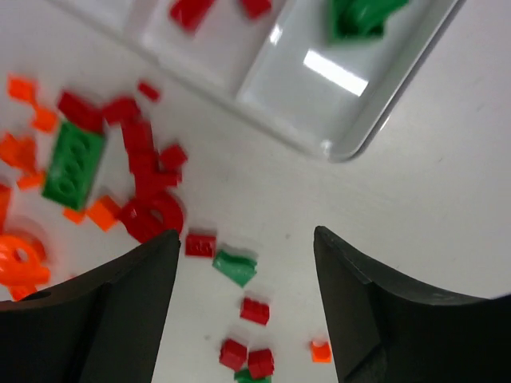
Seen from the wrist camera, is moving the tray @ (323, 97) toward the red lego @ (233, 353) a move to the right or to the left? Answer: left
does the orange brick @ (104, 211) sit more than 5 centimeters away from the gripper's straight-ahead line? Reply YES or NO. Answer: YES
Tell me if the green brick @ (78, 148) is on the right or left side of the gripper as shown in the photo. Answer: left
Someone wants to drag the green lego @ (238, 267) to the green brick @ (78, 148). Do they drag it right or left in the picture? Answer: left
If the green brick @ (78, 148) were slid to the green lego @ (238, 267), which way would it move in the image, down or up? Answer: down
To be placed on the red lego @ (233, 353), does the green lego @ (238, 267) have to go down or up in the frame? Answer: down
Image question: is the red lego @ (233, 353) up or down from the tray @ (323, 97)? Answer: down
